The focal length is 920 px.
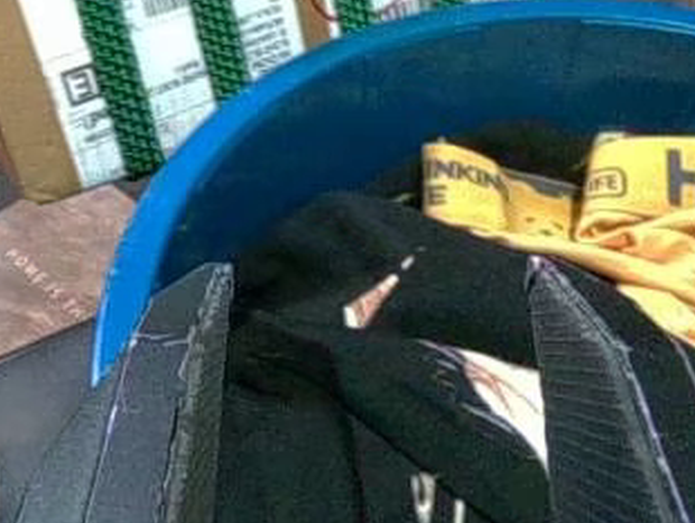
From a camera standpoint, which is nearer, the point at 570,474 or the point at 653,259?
the point at 570,474

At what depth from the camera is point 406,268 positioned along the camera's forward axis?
275mm

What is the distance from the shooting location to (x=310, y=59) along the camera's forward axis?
0.307 metres

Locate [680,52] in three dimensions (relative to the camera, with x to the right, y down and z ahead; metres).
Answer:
(0.126, -0.080, 0.347)

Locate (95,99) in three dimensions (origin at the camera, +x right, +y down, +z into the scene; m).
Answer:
(-0.086, -0.056, 0.302)

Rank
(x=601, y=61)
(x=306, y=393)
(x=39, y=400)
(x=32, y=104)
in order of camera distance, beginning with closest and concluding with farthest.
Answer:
(x=306, y=393), (x=32, y=104), (x=601, y=61), (x=39, y=400)

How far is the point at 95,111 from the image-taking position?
0.303 meters

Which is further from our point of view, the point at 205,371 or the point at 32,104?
the point at 32,104

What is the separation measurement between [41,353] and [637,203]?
37.9 cm

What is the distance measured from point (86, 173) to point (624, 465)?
0.848 feet

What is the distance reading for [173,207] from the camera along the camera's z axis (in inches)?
10.28

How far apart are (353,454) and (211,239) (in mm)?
86

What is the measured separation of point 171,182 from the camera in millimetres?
267

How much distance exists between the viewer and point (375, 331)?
0.254 m

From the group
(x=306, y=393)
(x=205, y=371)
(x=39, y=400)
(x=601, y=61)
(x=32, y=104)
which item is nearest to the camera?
(x=205, y=371)

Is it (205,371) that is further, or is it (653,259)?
(653,259)

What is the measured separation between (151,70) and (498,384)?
0.533ft

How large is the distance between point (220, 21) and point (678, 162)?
176 mm

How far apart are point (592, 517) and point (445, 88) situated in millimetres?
265

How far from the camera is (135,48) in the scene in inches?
11.93

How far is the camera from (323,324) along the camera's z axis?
24.9 centimetres

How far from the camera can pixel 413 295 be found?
26.3 centimetres

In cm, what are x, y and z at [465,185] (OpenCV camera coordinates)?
(4.3, -2.8, 33.4)
